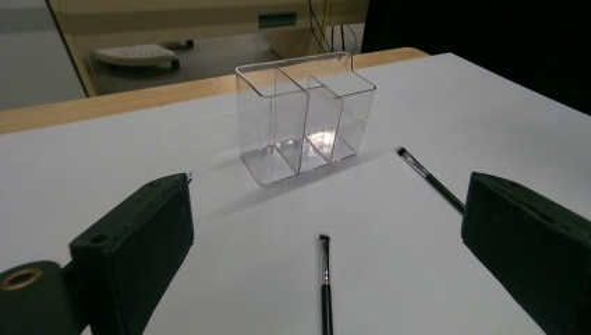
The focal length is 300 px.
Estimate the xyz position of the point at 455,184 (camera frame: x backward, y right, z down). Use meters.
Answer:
(-0.333, 0.176, 0.019)

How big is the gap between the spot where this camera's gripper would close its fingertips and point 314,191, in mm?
195

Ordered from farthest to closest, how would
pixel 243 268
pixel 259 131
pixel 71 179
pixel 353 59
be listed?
1. pixel 353 59
2. pixel 71 179
3. pixel 259 131
4. pixel 243 268

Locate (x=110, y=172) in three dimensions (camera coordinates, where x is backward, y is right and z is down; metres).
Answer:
(-0.303, -0.187, 0.005)

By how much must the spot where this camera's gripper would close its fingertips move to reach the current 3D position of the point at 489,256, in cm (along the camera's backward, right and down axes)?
(2.9, 4.5, 1.8)

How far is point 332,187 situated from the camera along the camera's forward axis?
314 mm

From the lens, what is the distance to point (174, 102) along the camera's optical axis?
44.5 cm

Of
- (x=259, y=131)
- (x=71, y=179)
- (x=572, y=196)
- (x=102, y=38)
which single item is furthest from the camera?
(x=102, y=38)

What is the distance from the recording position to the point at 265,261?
0.799ft

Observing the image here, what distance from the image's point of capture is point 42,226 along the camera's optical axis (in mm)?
249

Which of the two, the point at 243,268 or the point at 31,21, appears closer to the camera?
the point at 243,268

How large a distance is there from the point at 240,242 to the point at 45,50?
4.311ft

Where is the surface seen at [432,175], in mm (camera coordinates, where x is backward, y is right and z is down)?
(-336, 153, 8)

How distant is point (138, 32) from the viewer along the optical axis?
1.26 meters

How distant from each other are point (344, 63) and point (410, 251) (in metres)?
0.20

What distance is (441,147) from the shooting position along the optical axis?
38.5cm

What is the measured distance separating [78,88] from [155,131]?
3.846 feet

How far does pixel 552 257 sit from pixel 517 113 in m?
0.51

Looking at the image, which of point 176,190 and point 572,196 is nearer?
point 176,190

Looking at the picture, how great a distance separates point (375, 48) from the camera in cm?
156.8

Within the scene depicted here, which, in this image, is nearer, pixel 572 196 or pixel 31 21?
pixel 572 196

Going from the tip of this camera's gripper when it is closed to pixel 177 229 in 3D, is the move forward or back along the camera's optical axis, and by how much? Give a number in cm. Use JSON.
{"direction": "back", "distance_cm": 2.9}

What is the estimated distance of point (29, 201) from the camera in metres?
0.27

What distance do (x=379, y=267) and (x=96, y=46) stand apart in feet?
4.67

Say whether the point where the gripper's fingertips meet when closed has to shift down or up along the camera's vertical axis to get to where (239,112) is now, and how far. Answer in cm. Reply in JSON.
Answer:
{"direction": "up", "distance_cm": 6.1}

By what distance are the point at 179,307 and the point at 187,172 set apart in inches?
5.56

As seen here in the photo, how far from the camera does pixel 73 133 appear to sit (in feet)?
1.13
